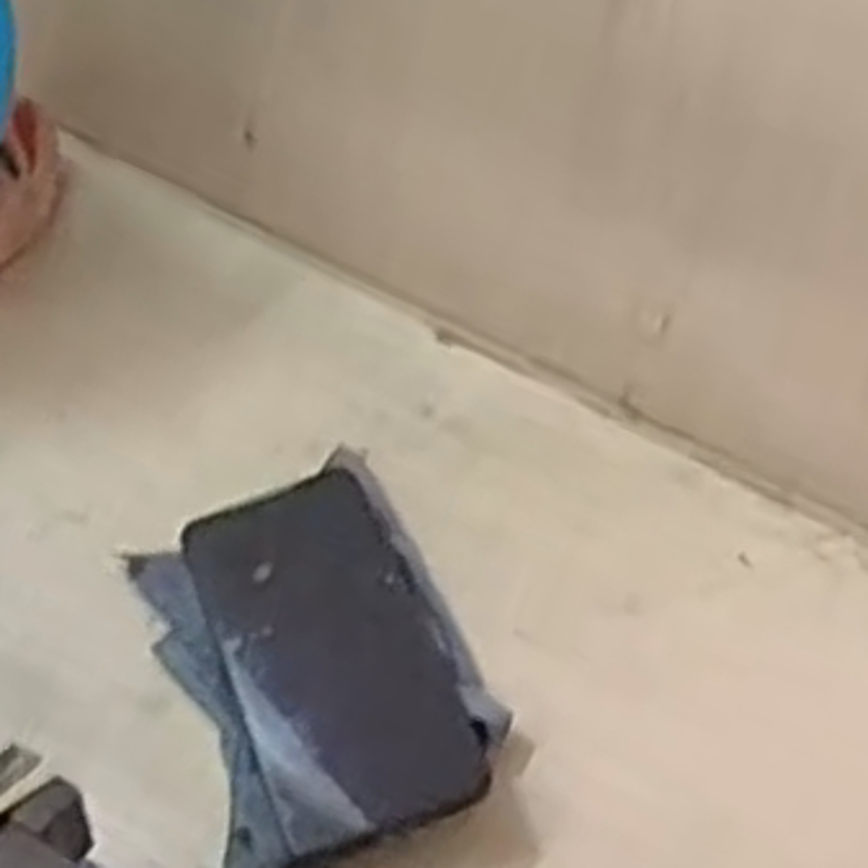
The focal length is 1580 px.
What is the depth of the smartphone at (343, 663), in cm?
60.8
